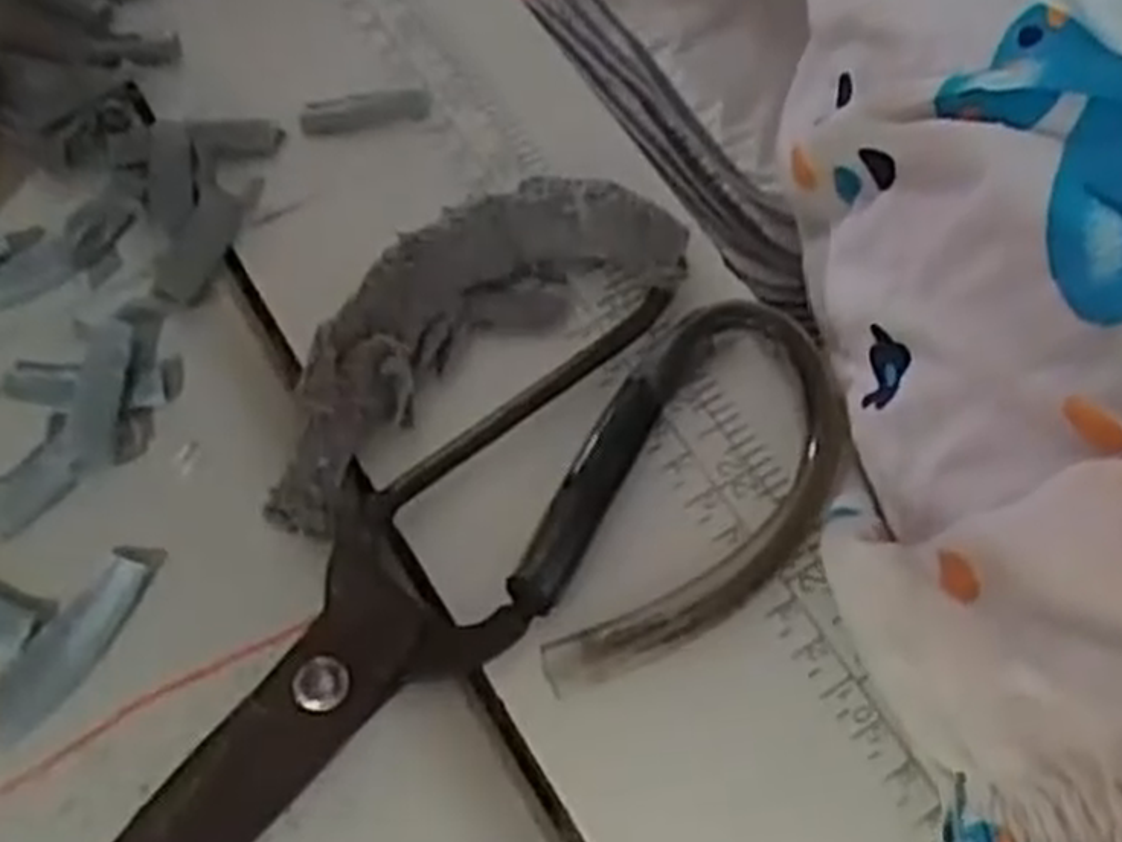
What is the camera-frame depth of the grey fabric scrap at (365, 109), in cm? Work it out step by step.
Opposite edges: (299, 125), (431, 98)
True span parallel to the image plane ~ 3.4 cm
Span in the image = sqrt((431 - 299)**2 + (125 - 98)**2) = 135 px
Focal length ~ 1210 px
Depth = focal length * true span / span in the image = 1210 * 3.4 / 135 = 30.5 cm
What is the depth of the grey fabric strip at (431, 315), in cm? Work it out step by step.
Opposite edges: (266, 519), (681, 221)
True span parallel to the image plane ~ 11.4 cm
Span in the image = sqrt((681 - 266)**2 + (519 - 221)**2) = 511 px
Depth = focal length * true span / span in the image = 1210 * 11.4 / 511 = 27.0 cm
